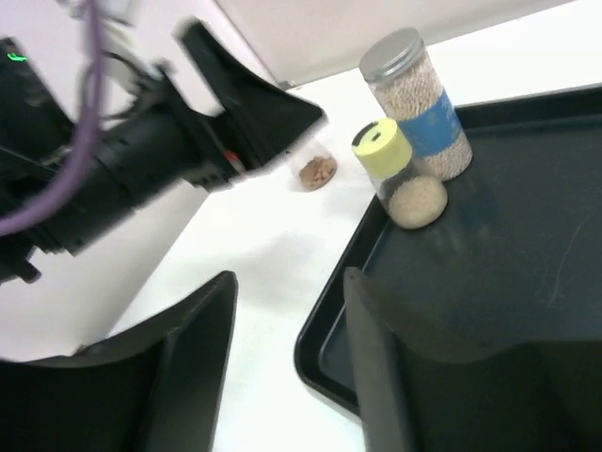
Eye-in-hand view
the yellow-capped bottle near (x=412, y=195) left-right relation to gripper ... Right
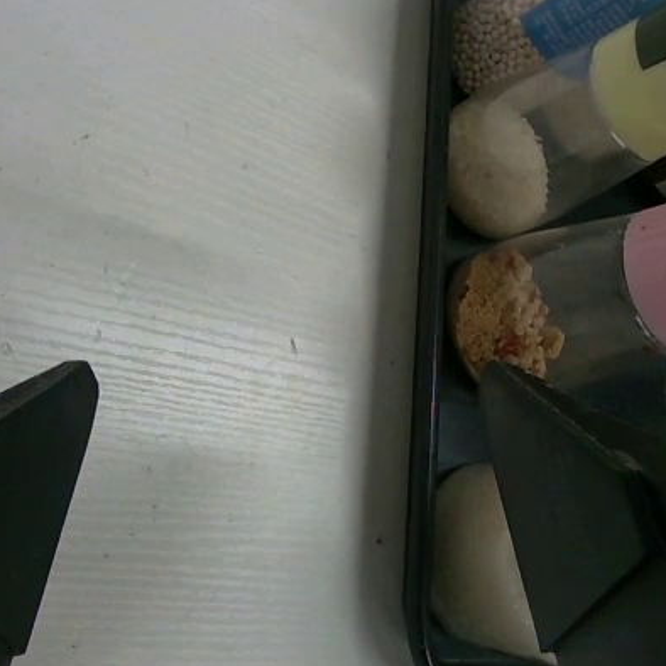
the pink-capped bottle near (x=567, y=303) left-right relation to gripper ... Right
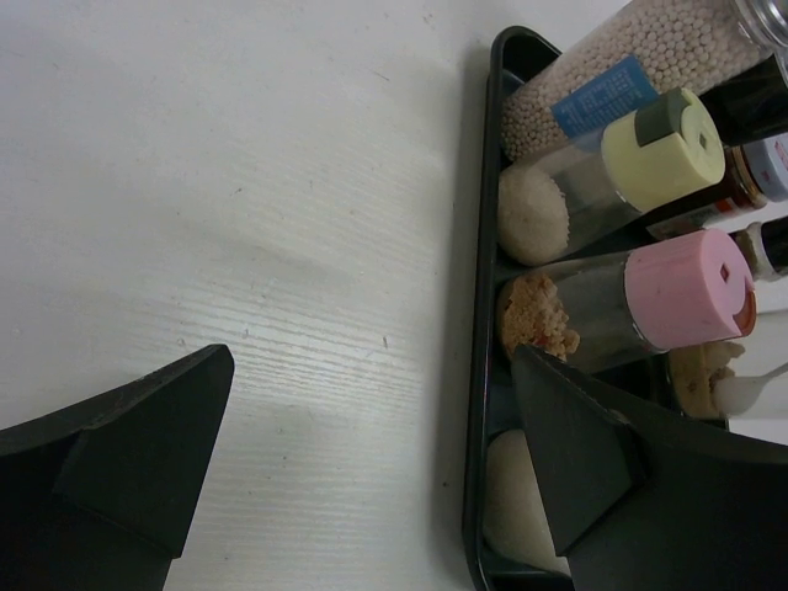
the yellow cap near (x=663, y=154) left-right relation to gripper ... Right
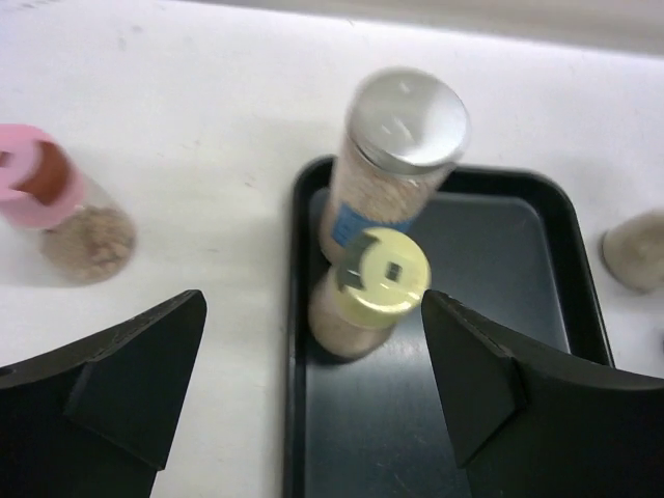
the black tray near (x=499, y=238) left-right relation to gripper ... Right
